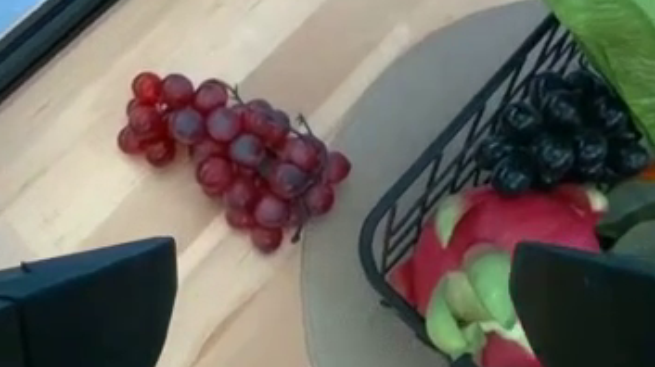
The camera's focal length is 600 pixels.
depth check: the surface at (184, 336) beyond the surface at (349, 84)?
a. Yes
b. No
b.
does the surface at (388, 17) sit closer to the lens than the surface at (15, 223) does
a. Yes
b. No
b.
Could you tell me how far apart the surface at (383, 123) and the surface at (15, 223) really are?
a. 398 mm
b. 227 mm
b.
From the surface at (388, 17), how far is the surface at (184, 336)?
a. 410 mm
b. 240 mm
b.
For this image, determine the depth of the surface at (340, 341).
a. 594 mm
b. 337 mm
b.
How far away does the surface at (93, 60) sit from the point where this was shot?
a. 852 mm
b. 371 mm
c. 562 mm
b.
Along the viewing direction, how far away is the surface at (383, 123)?
a. 92 mm
b. 186 mm
c. 45 mm
d. 379 mm
d.
